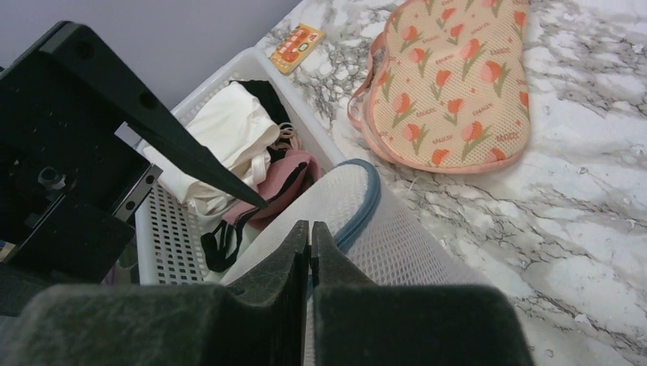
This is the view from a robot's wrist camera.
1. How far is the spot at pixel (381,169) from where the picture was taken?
Depth: 41.3 centimeters.
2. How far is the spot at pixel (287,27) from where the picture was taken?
Depth: 69.8 centimeters.
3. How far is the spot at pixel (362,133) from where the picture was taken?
Depth: 42.0 centimeters.
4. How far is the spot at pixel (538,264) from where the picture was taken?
Depth: 28.7 centimeters.
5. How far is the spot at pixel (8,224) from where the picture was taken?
Depth: 15.4 centimeters.
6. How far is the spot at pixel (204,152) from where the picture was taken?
Depth: 17.4 centimeters.
